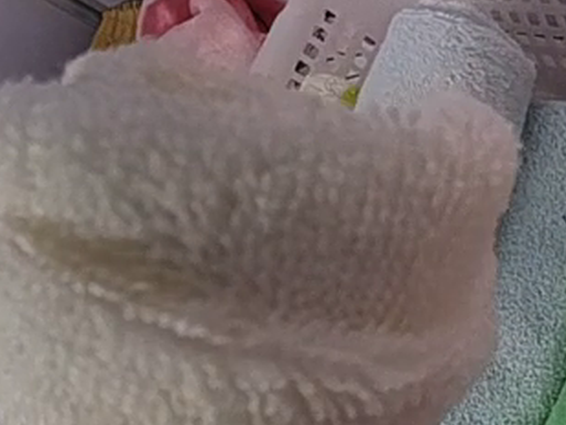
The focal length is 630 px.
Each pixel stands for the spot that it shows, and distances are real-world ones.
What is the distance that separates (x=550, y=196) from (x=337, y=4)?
15.1 cm

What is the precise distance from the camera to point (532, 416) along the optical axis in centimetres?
20.6

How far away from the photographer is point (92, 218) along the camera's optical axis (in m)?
0.052

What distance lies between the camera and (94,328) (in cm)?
5.3

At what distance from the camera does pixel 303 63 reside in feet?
1.004

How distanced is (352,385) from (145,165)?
0.028 metres

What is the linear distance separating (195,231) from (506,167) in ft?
0.119

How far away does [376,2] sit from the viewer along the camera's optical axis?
0.312m

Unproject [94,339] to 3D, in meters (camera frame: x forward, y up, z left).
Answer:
(0.053, -0.011, 0.016)

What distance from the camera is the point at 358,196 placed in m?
0.057

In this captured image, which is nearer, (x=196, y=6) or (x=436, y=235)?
(x=436, y=235)

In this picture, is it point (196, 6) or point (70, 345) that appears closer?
point (70, 345)

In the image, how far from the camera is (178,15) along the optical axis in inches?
18.82

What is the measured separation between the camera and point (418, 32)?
21.4 cm

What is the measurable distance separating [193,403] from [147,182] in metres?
0.020

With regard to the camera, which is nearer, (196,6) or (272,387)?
(272,387)

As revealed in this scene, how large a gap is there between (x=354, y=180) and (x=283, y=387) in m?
0.020

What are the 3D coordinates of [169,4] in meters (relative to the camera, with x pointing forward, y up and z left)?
(0.478, 0.168, 0.089)

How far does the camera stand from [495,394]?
8.30 inches

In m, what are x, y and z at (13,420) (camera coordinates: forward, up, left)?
(0.058, -0.022, 0.027)

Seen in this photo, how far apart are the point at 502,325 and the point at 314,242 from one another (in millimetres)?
183
